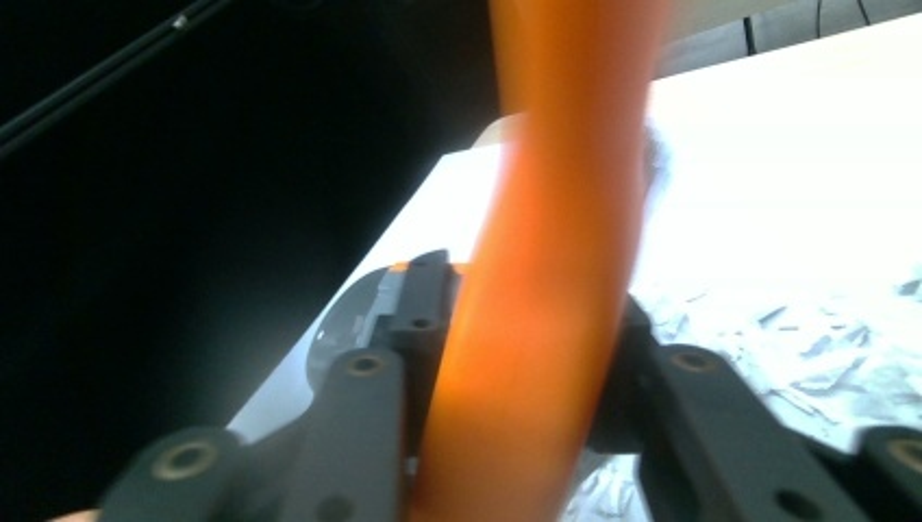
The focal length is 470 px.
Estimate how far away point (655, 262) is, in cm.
28.6
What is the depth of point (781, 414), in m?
0.194
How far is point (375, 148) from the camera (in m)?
1.133
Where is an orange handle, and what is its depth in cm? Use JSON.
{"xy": [540, 307], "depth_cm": 7.6}
